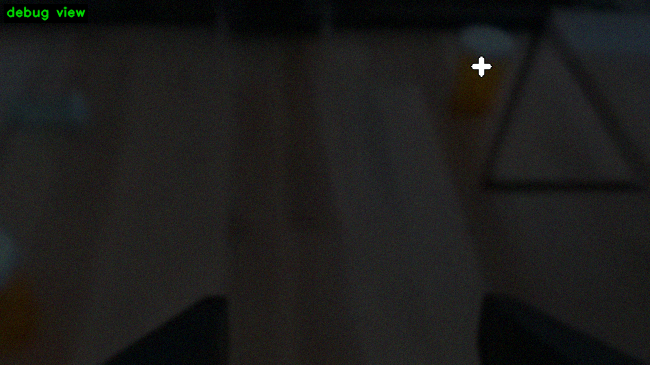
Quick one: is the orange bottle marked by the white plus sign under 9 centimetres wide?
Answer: yes
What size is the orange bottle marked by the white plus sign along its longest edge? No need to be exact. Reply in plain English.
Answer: Roughly 8 centimetres at its longest.
